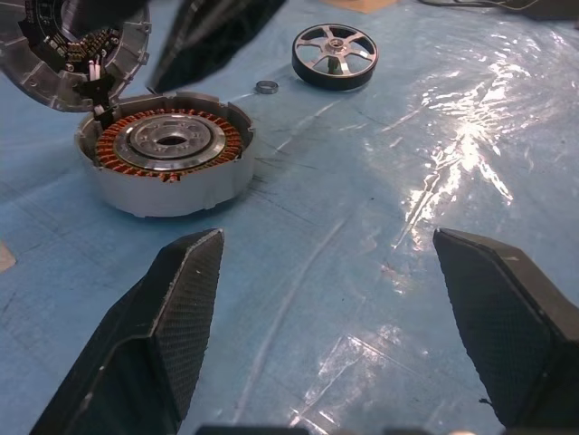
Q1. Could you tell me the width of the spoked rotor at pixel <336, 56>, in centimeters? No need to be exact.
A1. 8 cm.

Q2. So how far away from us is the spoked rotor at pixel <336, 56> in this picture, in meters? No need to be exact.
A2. 0.33 m.

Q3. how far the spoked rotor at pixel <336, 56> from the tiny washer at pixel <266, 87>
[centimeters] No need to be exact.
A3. 7 cm.

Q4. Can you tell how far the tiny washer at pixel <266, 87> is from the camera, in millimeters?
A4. 318 mm.

